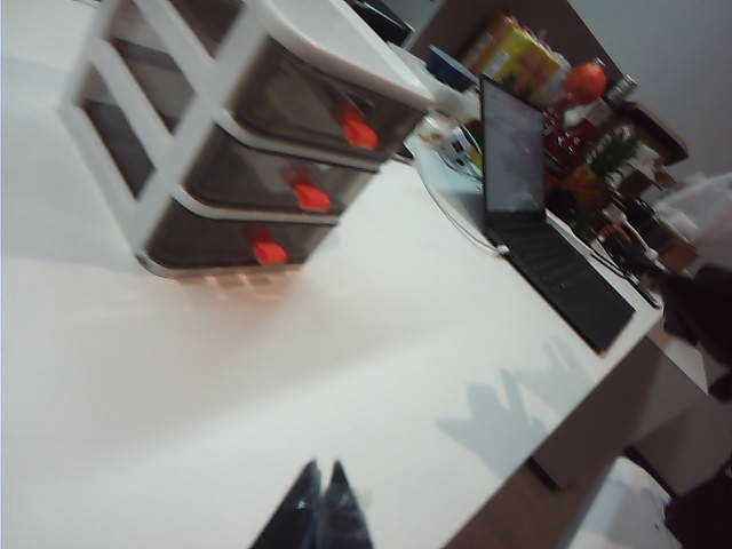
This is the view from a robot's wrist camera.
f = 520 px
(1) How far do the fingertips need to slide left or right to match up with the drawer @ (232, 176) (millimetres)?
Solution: left 68 millimetres
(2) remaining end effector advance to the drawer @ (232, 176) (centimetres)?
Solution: 20.0 centimetres
